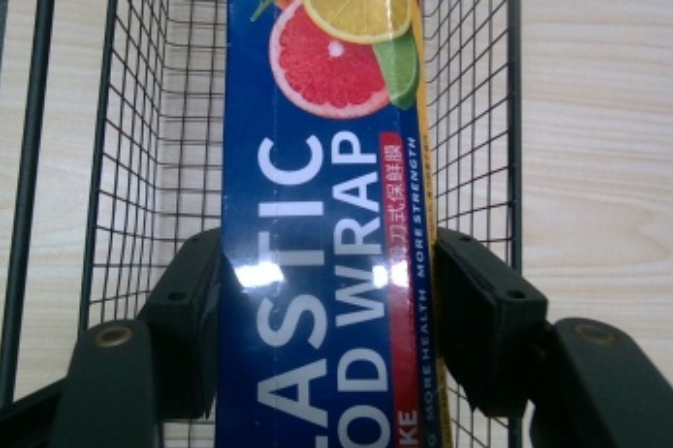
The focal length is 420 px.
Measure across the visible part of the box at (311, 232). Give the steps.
True span ≈ 4.5 cm
Opposite edges: (222, 232), (431, 232)
Span in the image = 431 − 222 = 209 px
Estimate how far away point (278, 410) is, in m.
0.082
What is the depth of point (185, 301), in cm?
7.0
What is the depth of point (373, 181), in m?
0.092
